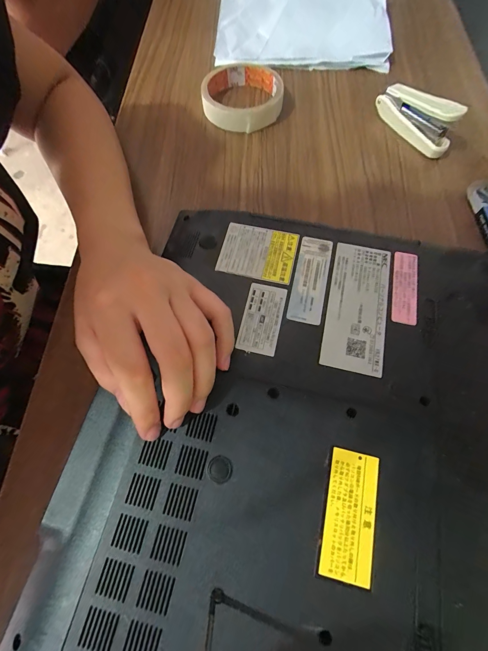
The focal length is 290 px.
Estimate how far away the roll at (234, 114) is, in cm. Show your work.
Edges: (200, 95), (284, 95)
True size ≈ 9.3 cm
Apparent size = 284 - 200 = 84 px
Distance = focal length × true size / apparent size = 290 × 9.3 / 84 = 32.1 cm
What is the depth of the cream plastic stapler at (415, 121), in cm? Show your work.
Edges: (374, 102), (449, 141)
True size ≈ 8.5 cm
Apparent size = √((449 - 374)² + (141 - 102)²) = 85 px
Distance = focal length × true size / apparent size = 290 × 8.5 / 85 = 29.0 cm
